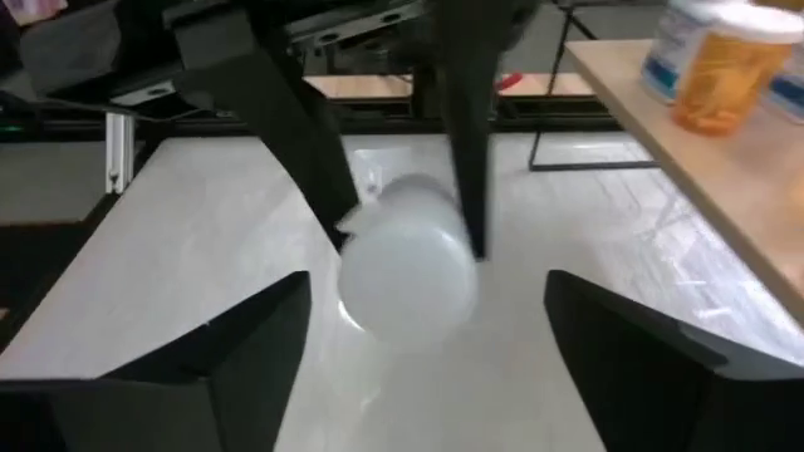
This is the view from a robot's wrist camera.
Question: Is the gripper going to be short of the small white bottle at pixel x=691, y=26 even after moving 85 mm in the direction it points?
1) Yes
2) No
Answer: 1

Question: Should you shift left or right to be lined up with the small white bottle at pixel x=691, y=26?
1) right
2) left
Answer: 1

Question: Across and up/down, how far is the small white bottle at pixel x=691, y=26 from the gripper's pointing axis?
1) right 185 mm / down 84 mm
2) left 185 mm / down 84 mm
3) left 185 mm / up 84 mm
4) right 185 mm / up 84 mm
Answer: 4

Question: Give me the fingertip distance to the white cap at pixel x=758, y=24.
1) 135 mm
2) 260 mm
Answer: 2

